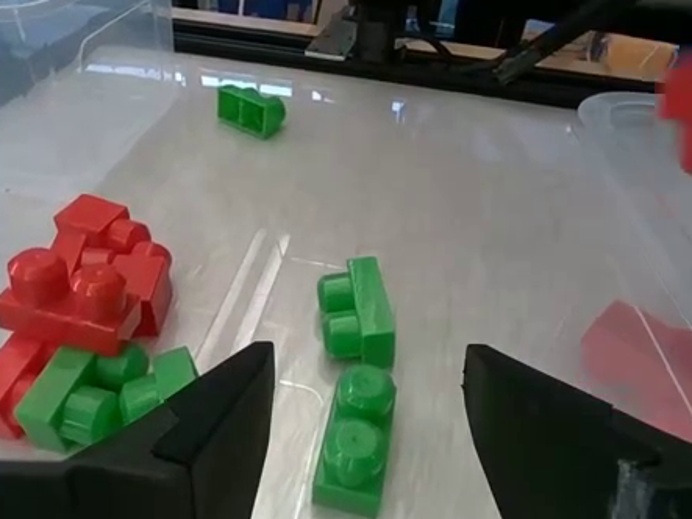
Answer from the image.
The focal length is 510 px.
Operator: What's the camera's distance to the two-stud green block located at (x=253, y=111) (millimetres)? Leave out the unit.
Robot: 485
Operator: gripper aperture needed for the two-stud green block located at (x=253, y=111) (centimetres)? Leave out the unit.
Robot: 3.9
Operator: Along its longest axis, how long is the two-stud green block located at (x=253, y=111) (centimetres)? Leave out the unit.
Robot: 6.7
